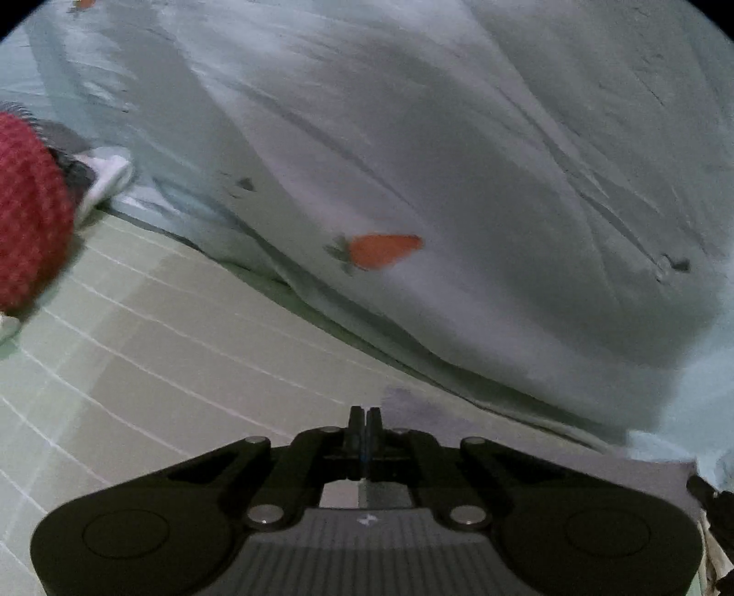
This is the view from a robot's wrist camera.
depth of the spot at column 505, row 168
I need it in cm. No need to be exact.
~22 centimetres
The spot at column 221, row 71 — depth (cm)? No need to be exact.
~19 centimetres
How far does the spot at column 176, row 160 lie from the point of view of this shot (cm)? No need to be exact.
~28 centimetres
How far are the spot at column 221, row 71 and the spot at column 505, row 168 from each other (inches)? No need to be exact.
~9 inches
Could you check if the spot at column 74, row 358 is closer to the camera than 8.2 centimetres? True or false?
false
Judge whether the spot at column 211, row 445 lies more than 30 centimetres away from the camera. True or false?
false
